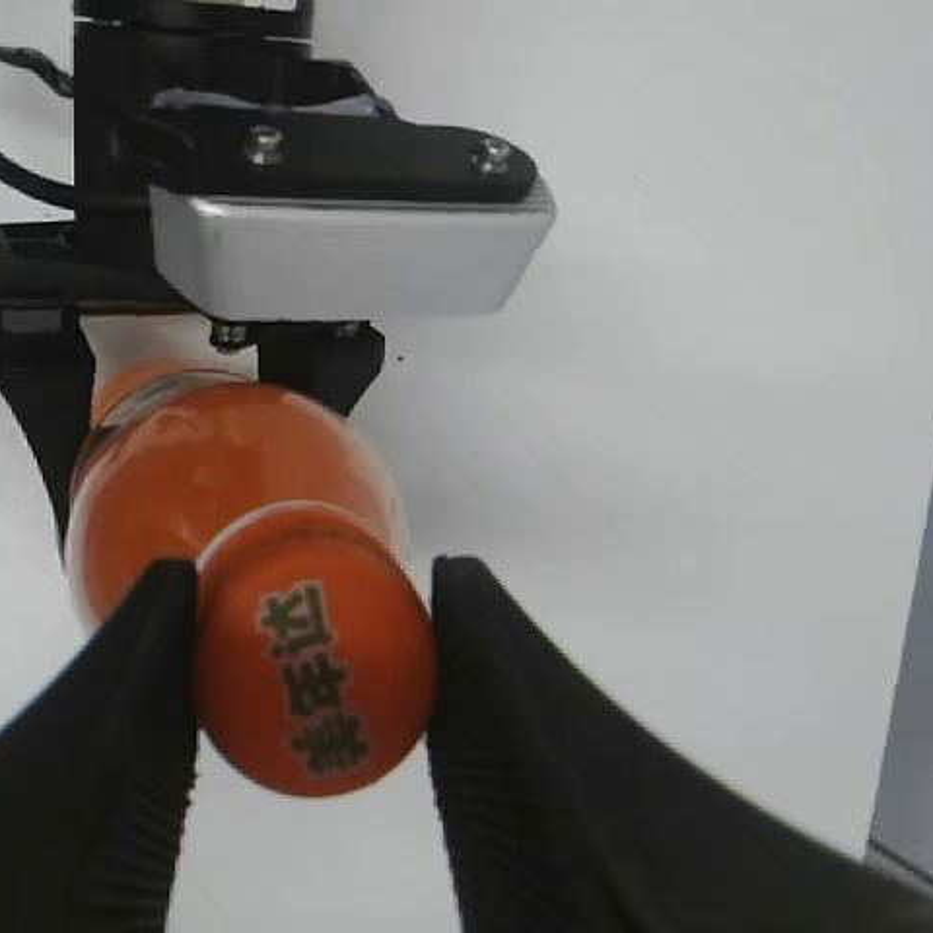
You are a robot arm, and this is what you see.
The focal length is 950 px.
Input: Towing the bottle at 212,467 and the orange cap at 315,636 away from the lens together, is the bottle at 212,467 the trailing one?
Output: no
Input: For someone behind the camera facing the same way, is the bottle at 212,467 on their left-hand side?
Output: yes
Input: Would a person facing the camera need to reach to their right to get the orange cap at 315,636?
Output: yes
Input: If you rotated this photo by 180 degrees, would the orange cap at 315,636 be the lower of the two, compared with the bottle at 212,467?
Output: no
